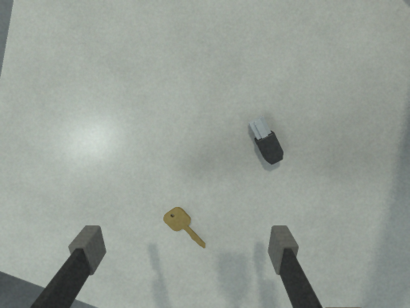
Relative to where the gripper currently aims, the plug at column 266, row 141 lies 5.9cm to the right and 4.5cm up.
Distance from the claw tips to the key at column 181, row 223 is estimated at 7.7cm.
